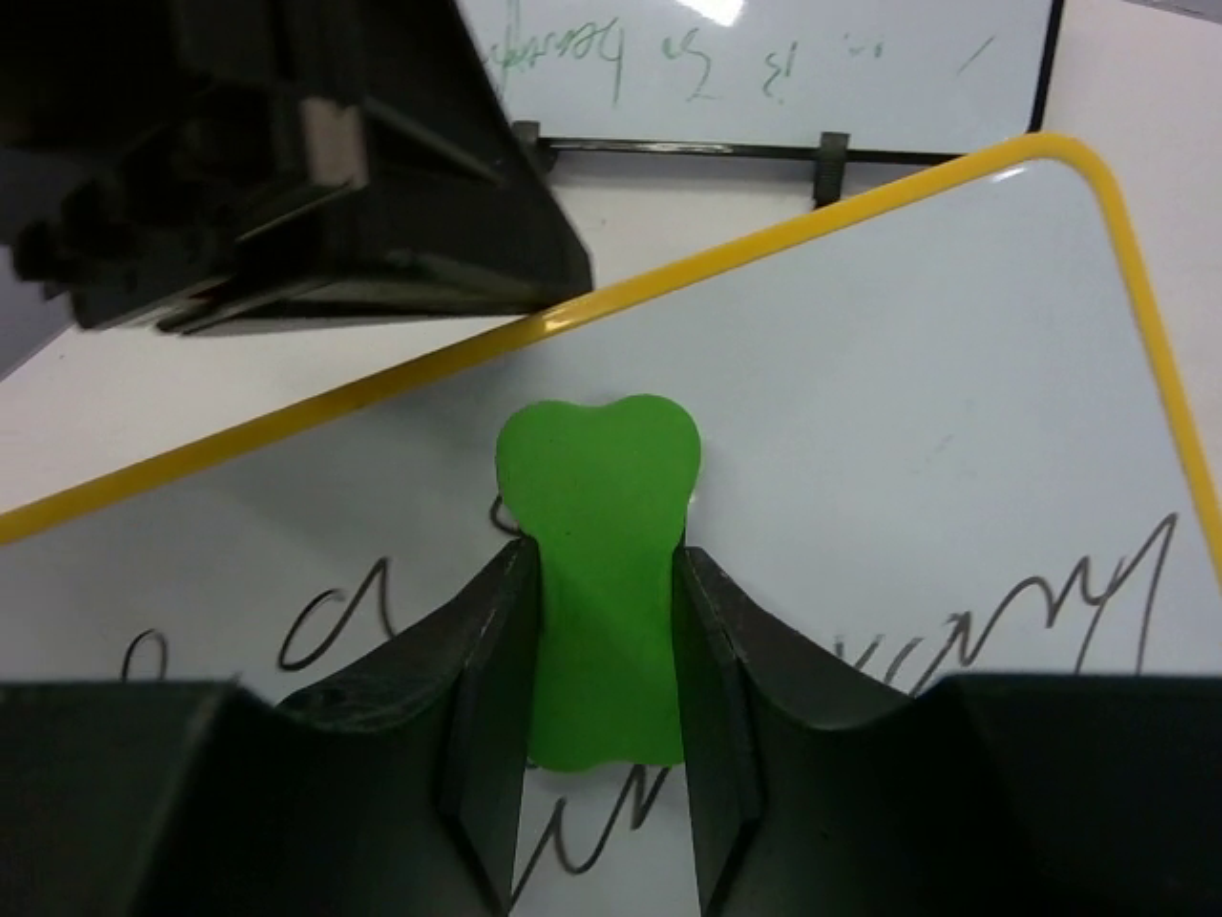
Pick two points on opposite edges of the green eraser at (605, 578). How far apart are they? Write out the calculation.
Physical span ≈ 6.6 cm
Opposite edges: (595, 408), (616, 759)
Span in pixels = √((616 - 595)² + (759 - 408)²) = 352 px
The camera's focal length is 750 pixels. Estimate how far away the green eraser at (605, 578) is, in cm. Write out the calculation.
Distance from the camera = focal length · physical span / span in pixels = 750 · 6.6 / 352 = 14.1 cm
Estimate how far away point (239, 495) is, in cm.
14.7
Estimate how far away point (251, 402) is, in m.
0.342
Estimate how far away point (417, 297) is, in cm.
12.9
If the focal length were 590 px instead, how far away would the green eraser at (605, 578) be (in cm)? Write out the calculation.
Distance from the camera = focal length · physical span / span in pixels = 590 · 6.6 / 352 = 11.1 cm
